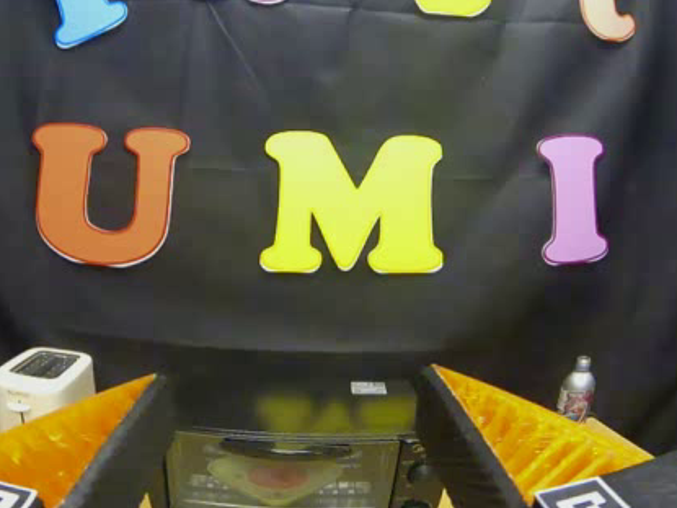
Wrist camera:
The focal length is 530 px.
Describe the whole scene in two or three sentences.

A black cloth hangs as a backdrop, decorated with large colourful cut-out letters. Below it is a dark toaster oven with a glass door, with a white appliance to the left and a metallic bottle to the right. Two gripper fingers with orange pads reach in from the bottom corners.

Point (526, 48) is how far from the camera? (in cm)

Maybe 95.0 cm.

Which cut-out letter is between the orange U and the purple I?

The yellow M is between them.

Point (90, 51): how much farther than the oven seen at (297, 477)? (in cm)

Roughly 32.4 cm.

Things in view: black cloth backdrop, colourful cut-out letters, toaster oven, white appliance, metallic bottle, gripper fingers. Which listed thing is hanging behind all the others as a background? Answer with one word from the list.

Backdrop

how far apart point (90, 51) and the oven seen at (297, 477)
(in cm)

Straight line: 91.1 cm.

